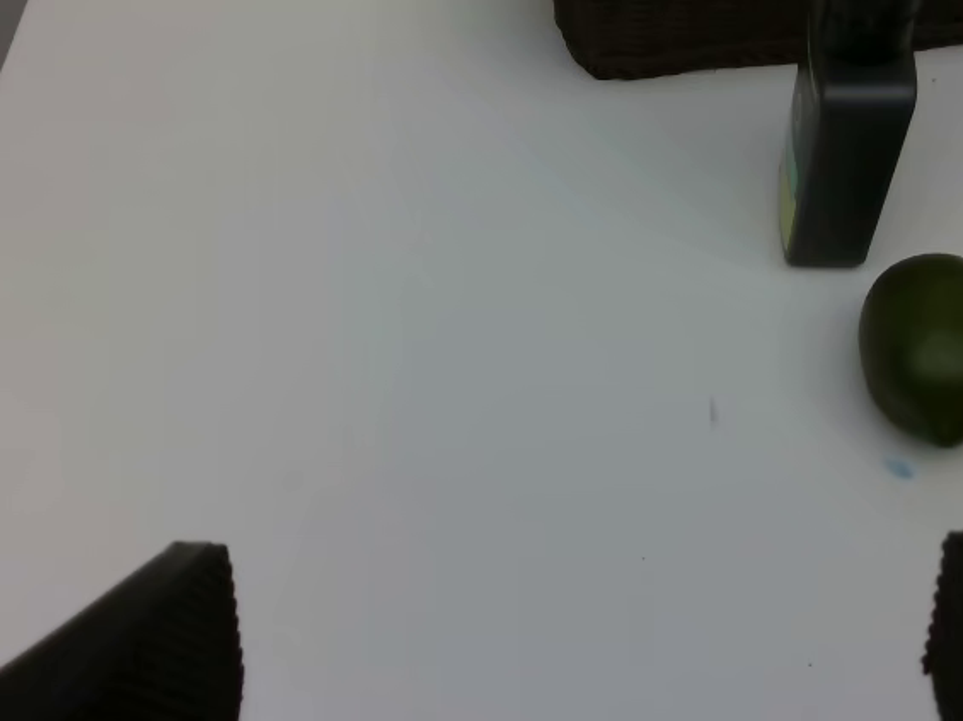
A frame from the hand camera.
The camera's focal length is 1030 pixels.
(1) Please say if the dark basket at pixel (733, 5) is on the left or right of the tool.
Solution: right
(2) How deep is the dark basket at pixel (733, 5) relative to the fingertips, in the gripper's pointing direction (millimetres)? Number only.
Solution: 391
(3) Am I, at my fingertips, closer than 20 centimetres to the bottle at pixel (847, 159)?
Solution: No
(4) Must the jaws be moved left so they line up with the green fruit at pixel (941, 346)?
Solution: No
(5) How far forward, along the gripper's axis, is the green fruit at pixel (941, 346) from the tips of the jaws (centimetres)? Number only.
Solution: 23.2
